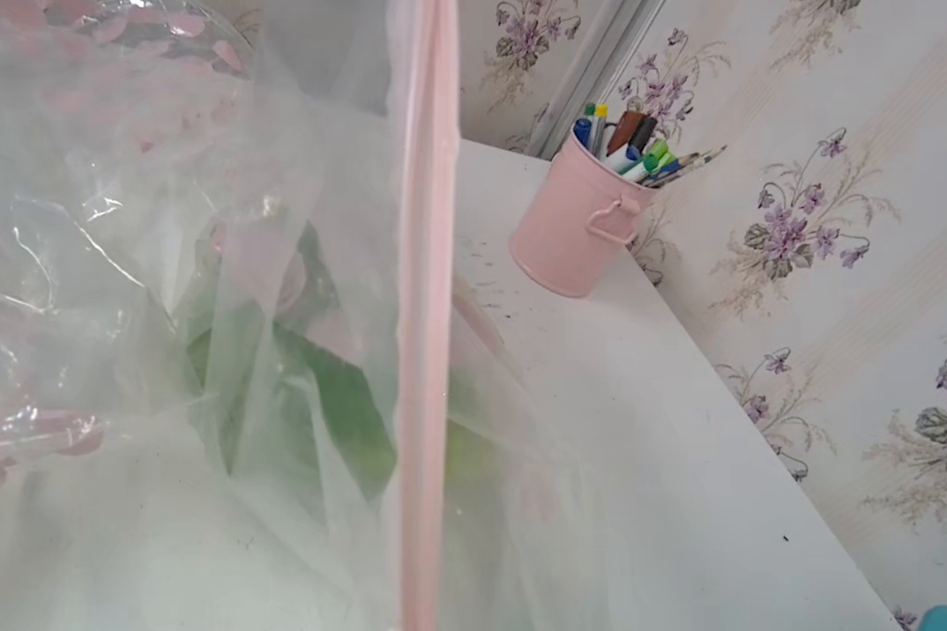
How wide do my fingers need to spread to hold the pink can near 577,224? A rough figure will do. Around 9 cm, I'd say.
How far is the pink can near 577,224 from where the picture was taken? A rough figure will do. 51 cm from the camera.
